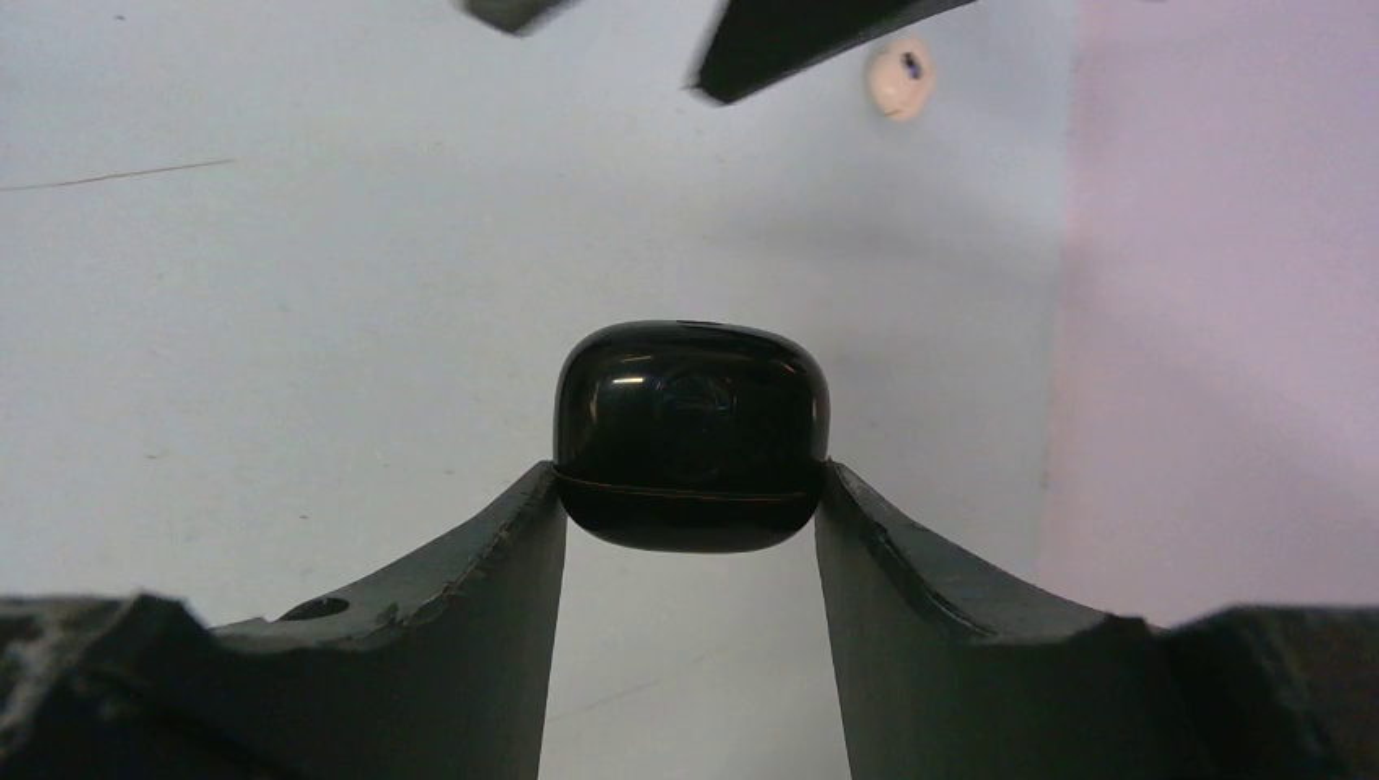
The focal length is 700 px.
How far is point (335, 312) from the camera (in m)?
0.286
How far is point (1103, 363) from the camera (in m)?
0.625
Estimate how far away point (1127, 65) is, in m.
0.611
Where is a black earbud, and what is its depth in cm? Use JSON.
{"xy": [691, 398], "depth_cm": 12.6}
